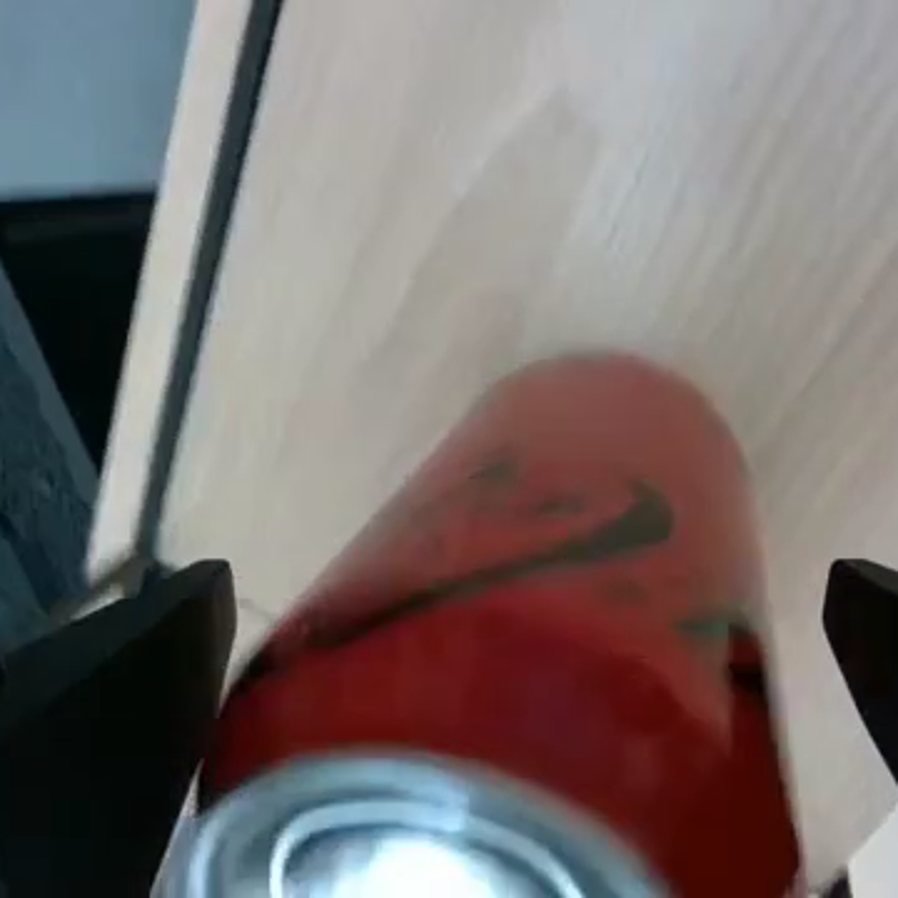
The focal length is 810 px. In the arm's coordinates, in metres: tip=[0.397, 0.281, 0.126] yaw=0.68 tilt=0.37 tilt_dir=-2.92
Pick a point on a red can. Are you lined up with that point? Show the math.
Red can: at (500, 634)
Going straight down, the gripper lands at: (531, 598)
Gap right in the image: about 0.005 m (measured in the arm's xy plane; from this camera angle, the point appears left of the landing spot)
Gap up in the image: about 0.008 m (measured in the arm's xy plane; from this camera angle, the point appears below the landing spot)
Image right, in the arm's axes = (cos(yaw), sin(yaw)) = (cos(0.68), sin(0.68)) = (0.778, 0.629)
Image up, in the arm's axes = (-sin(yaw), cos(yaw)) = (-0.629, 0.778)
Move = gap right * image right + gap up * image up = 0.005 * (0.778, 0.629) + 0.008 * (-0.629, 0.778) = (-0.001, 0.009) m
New position = tip + move = (0.397, 0.281) + (-0.001, 0.009) = (0.396, 0.290) m
Length of the move = sqrt((-0.001)^2 + 0.009^2) = 0.009 m
Lined up (within 0.02 m)? 0.009 < 0.02, so yes
